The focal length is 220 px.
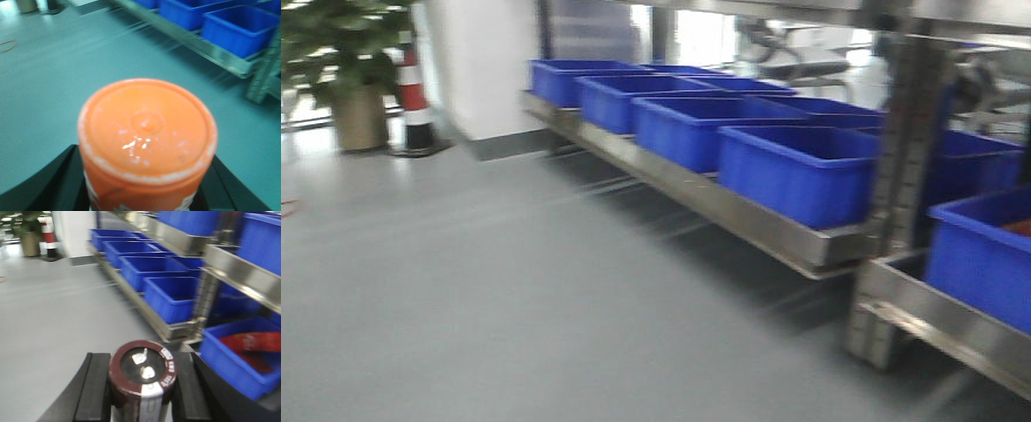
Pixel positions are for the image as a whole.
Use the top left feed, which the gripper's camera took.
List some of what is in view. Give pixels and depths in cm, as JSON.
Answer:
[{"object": "orange container", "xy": [147, 131], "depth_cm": 8.3}]

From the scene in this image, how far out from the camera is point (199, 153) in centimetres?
7.8

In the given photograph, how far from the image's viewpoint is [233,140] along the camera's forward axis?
1.290 m

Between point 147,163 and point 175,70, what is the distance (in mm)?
1731

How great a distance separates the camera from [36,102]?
1.532 meters

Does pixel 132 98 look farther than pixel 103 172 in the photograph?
Yes

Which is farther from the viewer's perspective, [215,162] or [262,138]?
[262,138]

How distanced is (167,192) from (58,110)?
1.508 m

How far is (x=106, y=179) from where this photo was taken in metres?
0.074

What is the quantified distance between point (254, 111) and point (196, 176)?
5.114 feet

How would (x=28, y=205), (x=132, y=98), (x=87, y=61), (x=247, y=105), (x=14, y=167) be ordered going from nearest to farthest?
(x=28, y=205) → (x=132, y=98) → (x=14, y=167) → (x=247, y=105) → (x=87, y=61)

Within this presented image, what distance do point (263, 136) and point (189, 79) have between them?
2.036 feet

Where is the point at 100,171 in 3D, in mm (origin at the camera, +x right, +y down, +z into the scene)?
(-12, 26, 74)

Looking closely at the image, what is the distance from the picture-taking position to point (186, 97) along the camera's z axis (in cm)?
9.6

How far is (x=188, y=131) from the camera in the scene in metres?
0.084

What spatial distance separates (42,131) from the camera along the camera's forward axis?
1360 millimetres

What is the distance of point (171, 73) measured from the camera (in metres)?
1.734

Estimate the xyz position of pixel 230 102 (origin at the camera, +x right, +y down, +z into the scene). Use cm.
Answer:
(65.1, 4.4, 149.5)
